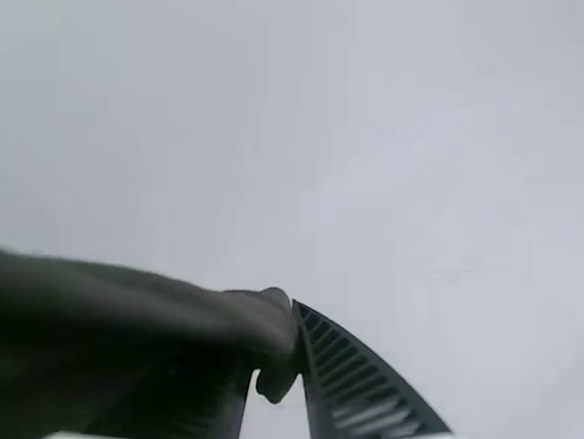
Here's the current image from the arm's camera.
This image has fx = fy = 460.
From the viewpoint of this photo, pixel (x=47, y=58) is 510 mm away.
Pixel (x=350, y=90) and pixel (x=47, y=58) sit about 348 mm from each other.
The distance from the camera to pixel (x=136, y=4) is 520 mm.
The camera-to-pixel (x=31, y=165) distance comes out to 509 mm.
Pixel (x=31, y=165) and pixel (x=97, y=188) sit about 70 mm from each other.
